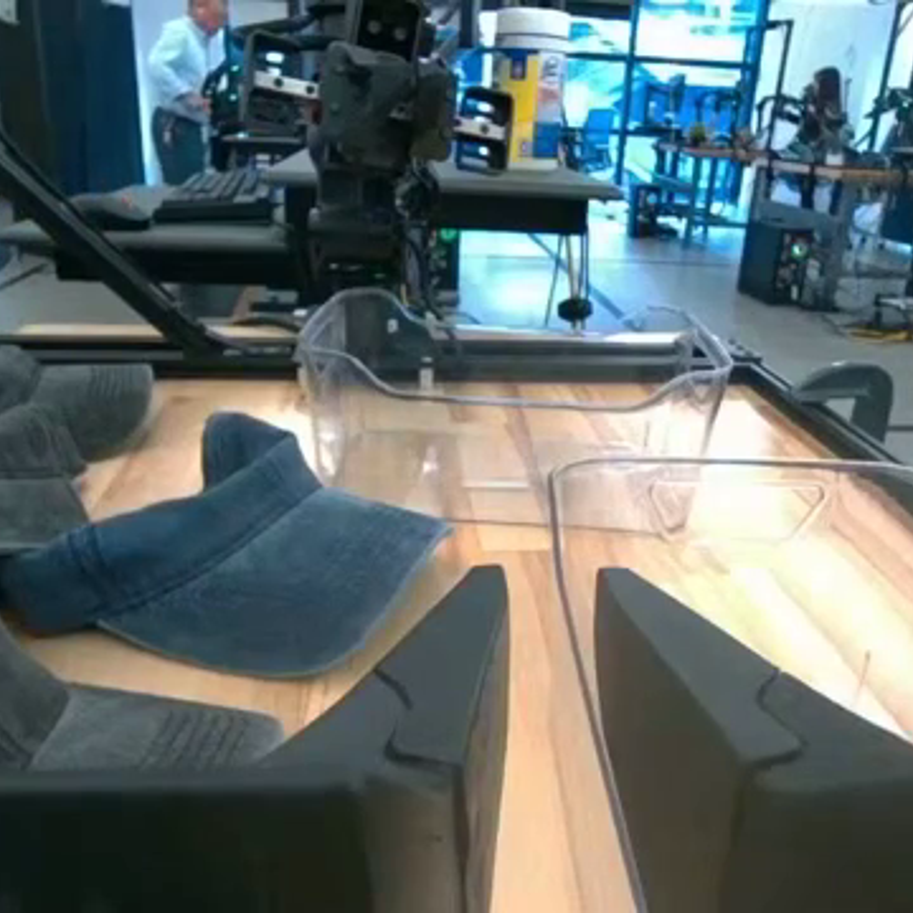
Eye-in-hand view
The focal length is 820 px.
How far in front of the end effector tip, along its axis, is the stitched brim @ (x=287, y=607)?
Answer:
235 millimeters
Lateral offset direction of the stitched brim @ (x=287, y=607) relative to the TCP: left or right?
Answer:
left
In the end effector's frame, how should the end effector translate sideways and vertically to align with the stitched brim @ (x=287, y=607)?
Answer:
101 millimeters left, then 141 millimeters down
